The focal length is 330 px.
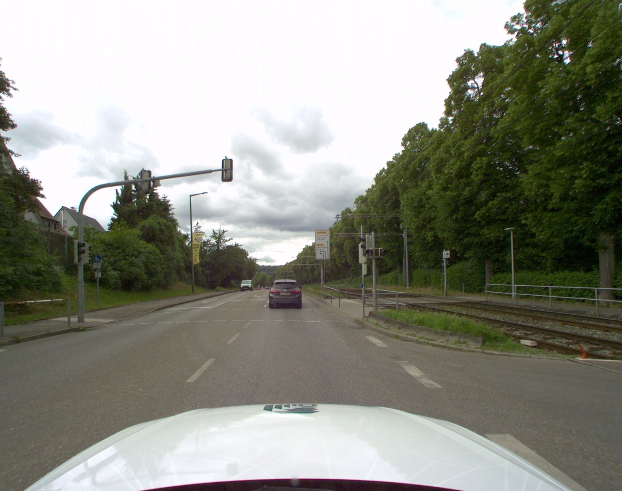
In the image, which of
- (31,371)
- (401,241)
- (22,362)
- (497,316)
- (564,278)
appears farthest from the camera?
(401,241)

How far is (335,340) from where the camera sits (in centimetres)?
827

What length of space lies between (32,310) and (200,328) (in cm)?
922

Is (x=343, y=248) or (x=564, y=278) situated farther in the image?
(x=343, y=248)

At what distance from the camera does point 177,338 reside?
27.2ft

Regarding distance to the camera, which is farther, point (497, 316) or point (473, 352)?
point (497, 316)

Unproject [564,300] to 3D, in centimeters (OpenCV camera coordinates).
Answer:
(1263, 280, 1738)

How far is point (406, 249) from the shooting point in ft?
117

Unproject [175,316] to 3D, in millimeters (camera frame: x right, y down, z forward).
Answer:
(-5952, 3057, 13683)

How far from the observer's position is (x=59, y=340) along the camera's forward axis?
8.38 metres

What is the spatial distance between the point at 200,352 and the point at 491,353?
598 centimetres

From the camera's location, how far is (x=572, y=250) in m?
18.3

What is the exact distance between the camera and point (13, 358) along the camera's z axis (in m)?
6.40

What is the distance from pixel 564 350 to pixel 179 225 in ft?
130

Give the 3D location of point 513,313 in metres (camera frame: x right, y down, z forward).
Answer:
(8.14, 2.76, 13.81)

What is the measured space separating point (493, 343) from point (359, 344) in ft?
9.41

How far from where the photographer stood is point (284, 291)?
652 inches

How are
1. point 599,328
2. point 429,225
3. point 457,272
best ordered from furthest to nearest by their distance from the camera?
1. point 429,225
2. point 457,272
3. point 599,328

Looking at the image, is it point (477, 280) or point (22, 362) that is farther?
point (477, 280)

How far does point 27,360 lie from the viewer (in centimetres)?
613

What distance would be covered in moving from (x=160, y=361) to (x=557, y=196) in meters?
18.4

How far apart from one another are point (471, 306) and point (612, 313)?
4961mm

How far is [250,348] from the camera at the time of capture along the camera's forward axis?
699 cm
